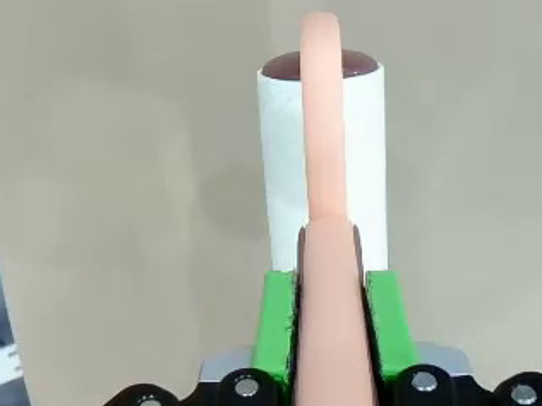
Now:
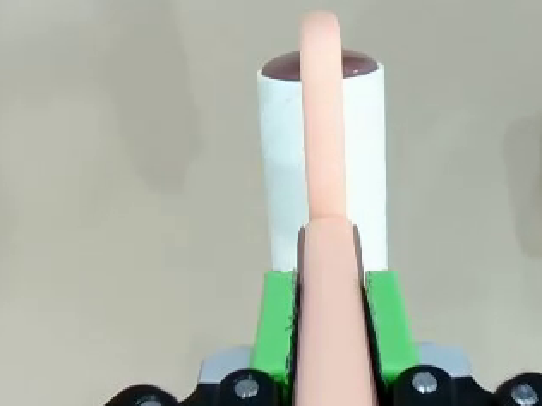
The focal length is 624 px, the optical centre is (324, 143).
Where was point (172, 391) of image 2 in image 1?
hidden
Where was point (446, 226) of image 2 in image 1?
out of view
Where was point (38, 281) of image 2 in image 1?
[144, 254]
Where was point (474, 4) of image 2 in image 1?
out of view
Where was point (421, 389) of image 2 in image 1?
on the gripper
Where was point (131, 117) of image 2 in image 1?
[285, 52]
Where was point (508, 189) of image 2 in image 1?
out of view
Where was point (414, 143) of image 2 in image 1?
out of view
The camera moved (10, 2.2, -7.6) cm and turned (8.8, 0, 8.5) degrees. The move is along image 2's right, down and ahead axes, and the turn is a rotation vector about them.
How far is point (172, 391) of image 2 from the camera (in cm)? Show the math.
Match in image 1: hidden, so can't triangulate
Depth ≈ 37.5 cm
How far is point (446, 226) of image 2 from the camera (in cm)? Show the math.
Match in image 1: out of view, so can't triangulate
Depth ≈ 49.7 cm
